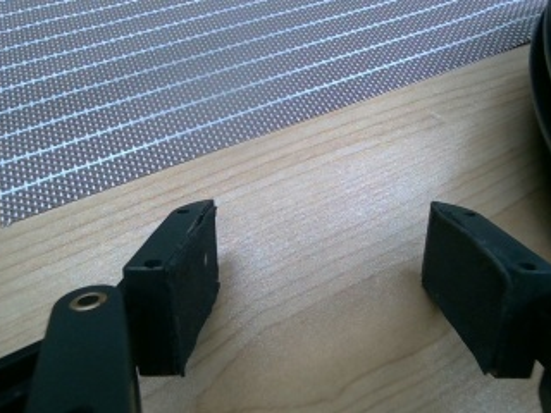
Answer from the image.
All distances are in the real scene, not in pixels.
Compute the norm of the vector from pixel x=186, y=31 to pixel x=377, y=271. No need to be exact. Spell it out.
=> thirteen centimetres
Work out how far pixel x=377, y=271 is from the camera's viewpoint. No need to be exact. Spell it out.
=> eleven centimetres
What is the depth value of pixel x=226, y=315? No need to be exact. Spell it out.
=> ten centimetres
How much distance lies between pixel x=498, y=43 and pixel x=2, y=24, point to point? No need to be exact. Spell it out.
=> twenty-two centimetres
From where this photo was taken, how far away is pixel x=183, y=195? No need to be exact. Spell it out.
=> twelve centimetres
